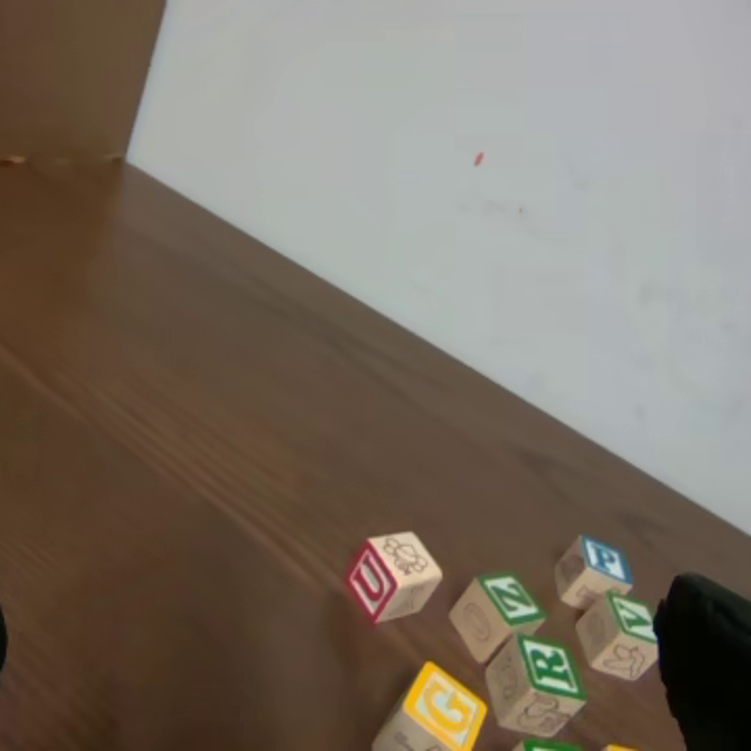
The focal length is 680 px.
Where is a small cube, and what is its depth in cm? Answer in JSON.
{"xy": [495, 614], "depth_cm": 32.7}
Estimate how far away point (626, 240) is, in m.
0.549
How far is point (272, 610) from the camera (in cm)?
31.2
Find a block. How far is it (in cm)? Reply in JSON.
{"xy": [393, 574], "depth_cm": 31.7}
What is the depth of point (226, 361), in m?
0.473
